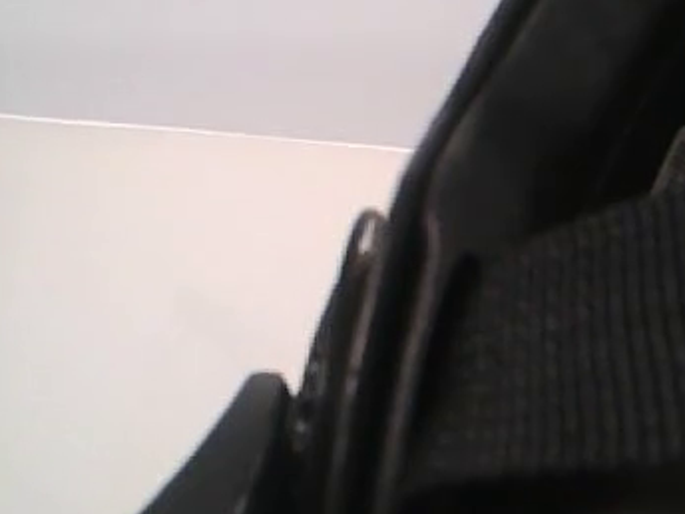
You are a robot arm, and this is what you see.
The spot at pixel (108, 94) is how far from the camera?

1.127 m

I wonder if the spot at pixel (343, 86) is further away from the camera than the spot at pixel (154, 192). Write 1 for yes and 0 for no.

0

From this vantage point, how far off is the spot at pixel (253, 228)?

1.033 m

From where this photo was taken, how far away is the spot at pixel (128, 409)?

1.038 m

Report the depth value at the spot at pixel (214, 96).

1.023 m

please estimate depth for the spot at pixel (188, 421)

0.986 m

